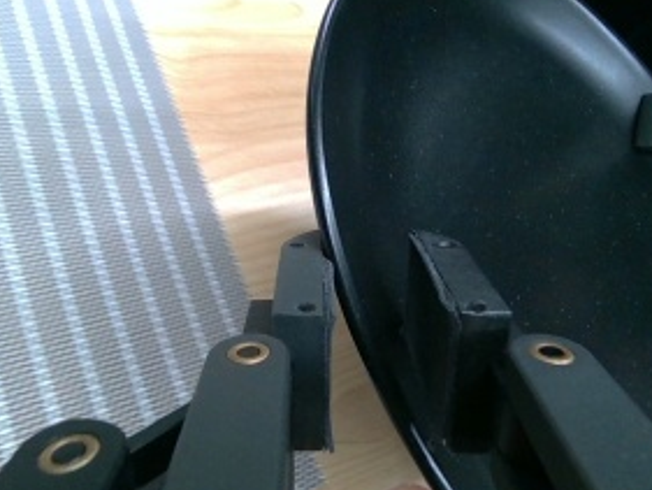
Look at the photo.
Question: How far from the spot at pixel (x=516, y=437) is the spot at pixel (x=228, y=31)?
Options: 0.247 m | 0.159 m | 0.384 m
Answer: 0.247 m

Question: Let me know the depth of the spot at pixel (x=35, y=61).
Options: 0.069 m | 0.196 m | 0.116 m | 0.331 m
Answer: 0.196 m

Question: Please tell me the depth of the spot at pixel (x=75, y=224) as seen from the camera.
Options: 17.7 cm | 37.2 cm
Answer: 17.7 cm

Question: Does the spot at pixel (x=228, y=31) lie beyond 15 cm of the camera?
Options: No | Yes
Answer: Yes

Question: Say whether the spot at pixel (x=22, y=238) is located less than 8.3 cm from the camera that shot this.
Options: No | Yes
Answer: No

